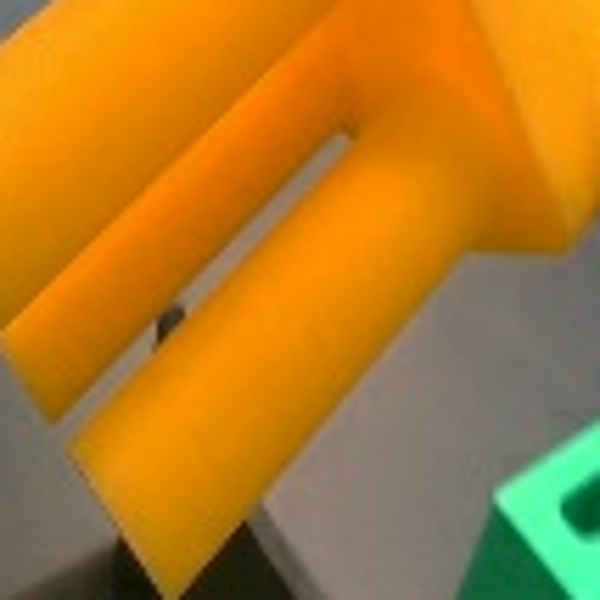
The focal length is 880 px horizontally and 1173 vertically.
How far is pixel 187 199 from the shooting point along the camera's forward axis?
12.5 centimetres

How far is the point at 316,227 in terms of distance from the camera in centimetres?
11.9

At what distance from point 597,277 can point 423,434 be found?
0.182m

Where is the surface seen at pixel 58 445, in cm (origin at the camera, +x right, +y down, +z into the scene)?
(-7.9, 3.6, 31.4)

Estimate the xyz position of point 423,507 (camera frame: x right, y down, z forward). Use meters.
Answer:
(0.048, 0.060, 0.338)

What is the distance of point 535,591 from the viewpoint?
0.873ft

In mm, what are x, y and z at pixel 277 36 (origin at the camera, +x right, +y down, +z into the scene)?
(-3, -25, 111)

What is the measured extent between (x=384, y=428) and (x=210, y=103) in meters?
0.263

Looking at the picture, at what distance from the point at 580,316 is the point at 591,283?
33 mm

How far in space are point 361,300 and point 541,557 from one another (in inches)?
6.70

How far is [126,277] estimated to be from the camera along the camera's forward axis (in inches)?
4.82

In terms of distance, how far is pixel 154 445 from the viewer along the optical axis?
0.362ft

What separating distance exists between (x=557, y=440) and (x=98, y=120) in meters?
0.323

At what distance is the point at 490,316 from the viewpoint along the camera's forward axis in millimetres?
436

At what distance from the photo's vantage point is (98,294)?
121mm

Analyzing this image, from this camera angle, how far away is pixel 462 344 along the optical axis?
414 mm

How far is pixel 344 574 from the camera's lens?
308 mm
